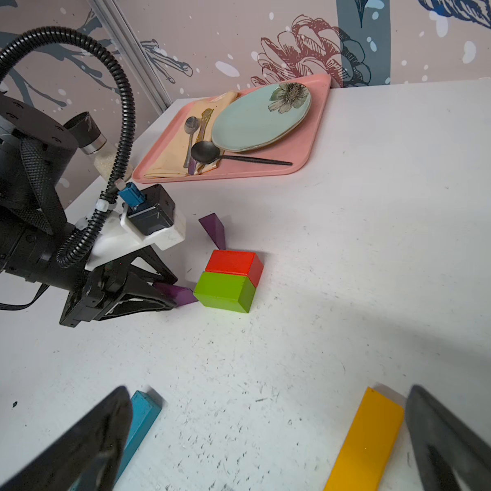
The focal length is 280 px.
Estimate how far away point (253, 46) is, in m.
0.581
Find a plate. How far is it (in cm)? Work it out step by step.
Position in the image: (264, 115)
Edge pixels: (211, 140), (310, 94)
Span in pixels = √((310 - 211)² + (140 - 94)²) = 109 px
Real span ≈ 19.6 cm
Distance from the camera = focal length × real span / span in pixels = 280 × 19.6 / 109 = 50.3 cm
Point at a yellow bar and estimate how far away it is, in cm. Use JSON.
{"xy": [359, 467], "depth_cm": 19.2}
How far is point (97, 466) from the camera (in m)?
0.080
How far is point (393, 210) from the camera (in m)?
0.324
